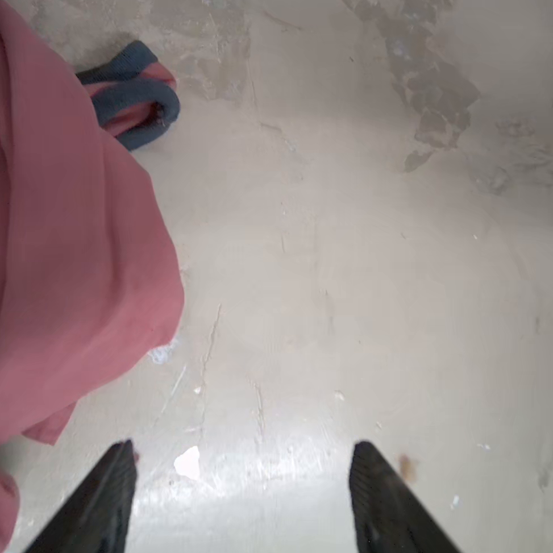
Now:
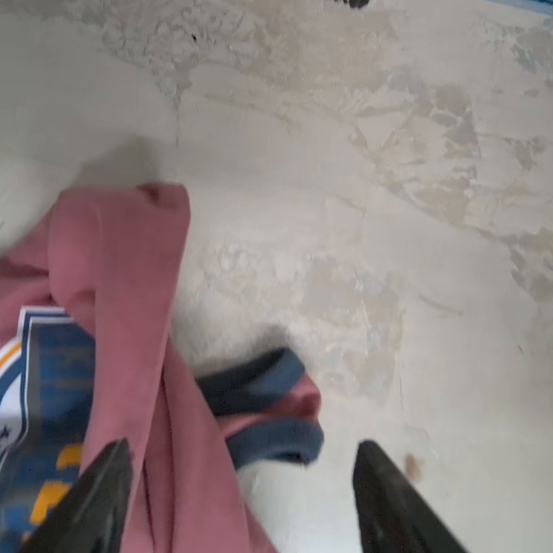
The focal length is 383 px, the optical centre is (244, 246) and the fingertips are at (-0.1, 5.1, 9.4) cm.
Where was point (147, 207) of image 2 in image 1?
out of view
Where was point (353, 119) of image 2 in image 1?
out of view
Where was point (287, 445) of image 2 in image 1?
[141, 95]
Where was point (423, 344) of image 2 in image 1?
[269, 54]
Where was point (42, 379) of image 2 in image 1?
out of view
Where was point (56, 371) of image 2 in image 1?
out of view
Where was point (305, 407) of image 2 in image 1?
[159, 79]
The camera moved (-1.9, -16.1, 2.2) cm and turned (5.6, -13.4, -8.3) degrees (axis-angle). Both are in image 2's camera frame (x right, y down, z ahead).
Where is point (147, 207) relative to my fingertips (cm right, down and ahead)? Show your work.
In image 1: out of view, so can't triangulate
Depth by eye ≈ 19.7 cm
Right of the camera = (x - centre x) × depth / focal length = (147 - 244) × 19.7 / 383 = -5.0 cm
Down from the camera = (y - centre y) × depth / focal length = (207 - 246) × 19.7 / 383 = -2.0 cm
Offset = (right, down, depth) - fingertips = (-5.0, -2.0, 19.7) - (-0.1, 5.1, 9.4) = (-4.9, -7.1, 10.3) cm
Between the fingers? no
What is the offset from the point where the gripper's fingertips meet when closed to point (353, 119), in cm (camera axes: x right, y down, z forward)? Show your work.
In image 1: out of view, so can't triangulate
Depth by eye ≈ 28.1 cm
Right of the camera ≈ 8.0 cm
Down from the camera ≈ -8.8 cm
Offset = (right, down, depth) - fingertips = (8.0, -8.8, 28.1) - (-0.1, 5.1, 9.4) = (8.1, -13.9, 18.7) cm
Between the fingers? no
